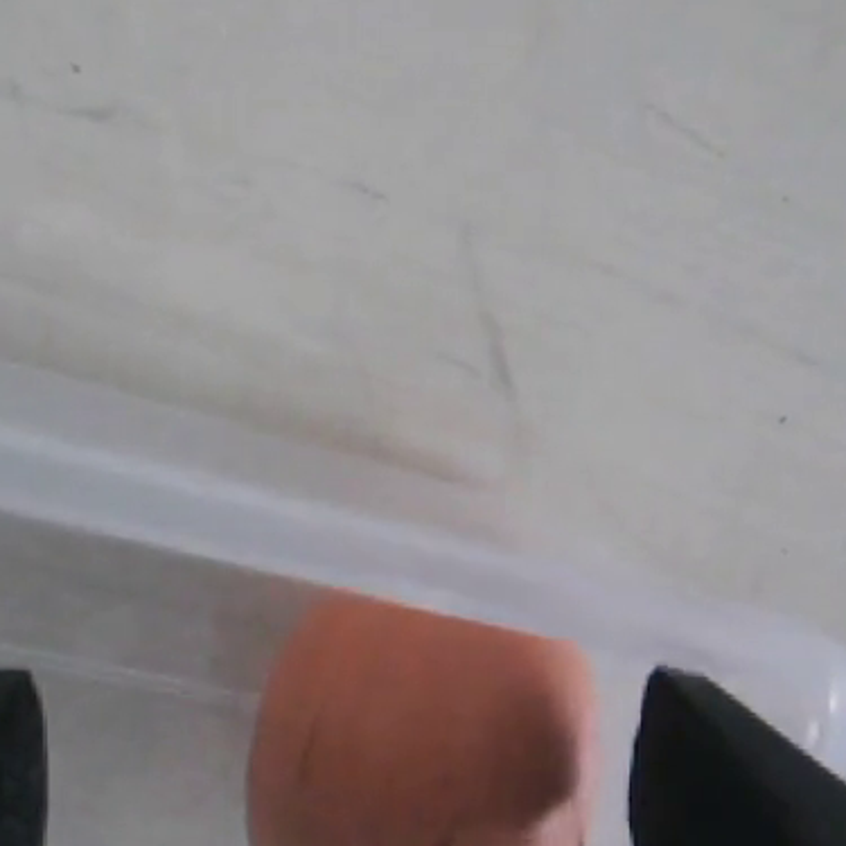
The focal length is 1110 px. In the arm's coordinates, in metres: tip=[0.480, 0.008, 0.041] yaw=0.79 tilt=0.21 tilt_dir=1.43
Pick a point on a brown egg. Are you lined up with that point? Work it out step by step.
Brown egg: pixel (418, 788)
Spot straight below the gripper: (343, 719)
Error right in the picture ≈ 0.008 m
Error up in the picture ≈ -0.005 m
Picture right, in the arm's axes = (cos(yaw), sin(yaw)) = (cos(0.79), sin(0.79)) = (0.704, 0.710)
Picture up, in the arm's axes = (-sin(yaw), cos(yaw)) = (-0.710, 0.704)
Move = error right × picture right + error up × picture up = 0.008 × (0.704, 0.710) + (-0.005) × (-0.710, 0.704) = (0.009, 0.002) m
Target = tip + move = (0.480, 0.008) + (0.009, 0.002) = (0.489, 0.010) m
Distance to move = √(0.009² + 0.002²) = 0.009 m
Lined up (within 0.02 m)? 0.009 < 0.02, so yes
